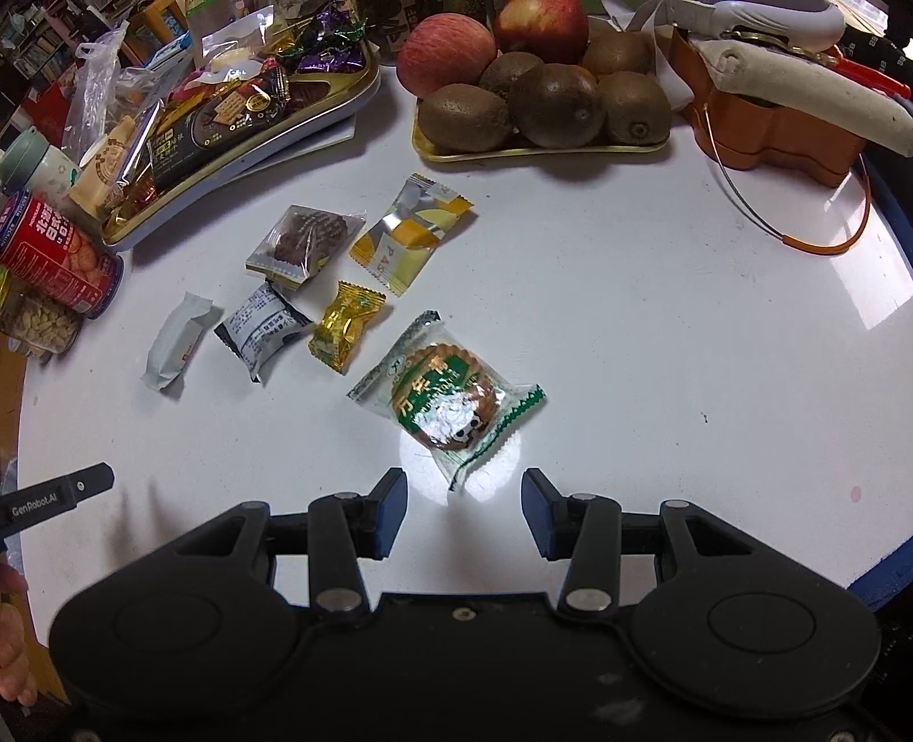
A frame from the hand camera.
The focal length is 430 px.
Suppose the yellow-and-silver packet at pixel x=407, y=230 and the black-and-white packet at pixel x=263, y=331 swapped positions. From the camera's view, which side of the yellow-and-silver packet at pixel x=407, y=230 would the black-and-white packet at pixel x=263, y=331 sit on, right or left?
Right
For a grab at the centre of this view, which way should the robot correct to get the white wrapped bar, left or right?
Left
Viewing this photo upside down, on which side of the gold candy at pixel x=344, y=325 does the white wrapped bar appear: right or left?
Right
